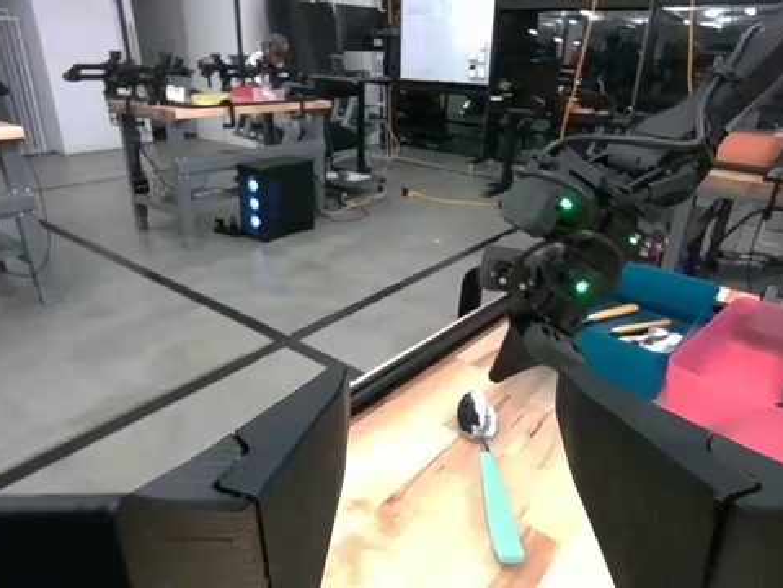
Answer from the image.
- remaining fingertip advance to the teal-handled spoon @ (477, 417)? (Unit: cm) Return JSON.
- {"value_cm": 34}
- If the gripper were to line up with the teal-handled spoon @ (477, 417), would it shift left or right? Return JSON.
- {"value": "right"}
